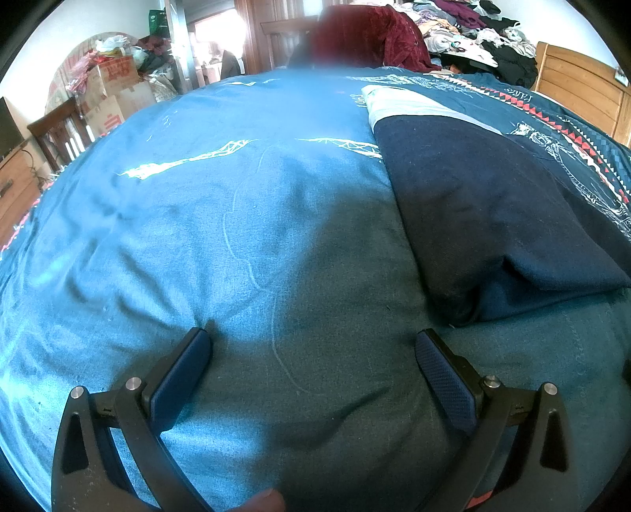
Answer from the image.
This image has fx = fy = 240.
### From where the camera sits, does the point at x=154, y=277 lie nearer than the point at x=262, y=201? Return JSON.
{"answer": true}

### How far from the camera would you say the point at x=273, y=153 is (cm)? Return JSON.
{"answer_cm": 20.2}

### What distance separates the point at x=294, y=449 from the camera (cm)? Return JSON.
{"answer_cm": 7.1}

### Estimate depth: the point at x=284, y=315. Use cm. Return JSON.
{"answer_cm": 10.8}

